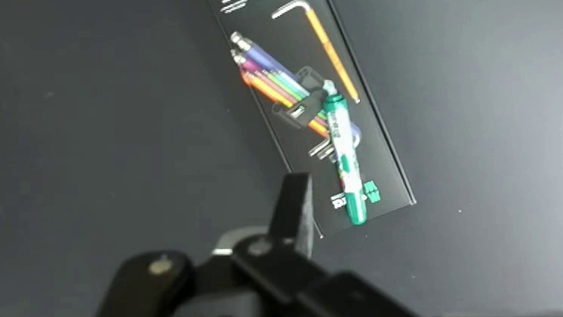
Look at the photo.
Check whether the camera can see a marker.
Yes
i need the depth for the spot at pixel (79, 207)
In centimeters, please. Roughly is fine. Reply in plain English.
The spot at pixel (79, 207) has a depth from the camera of 59 centimetres.
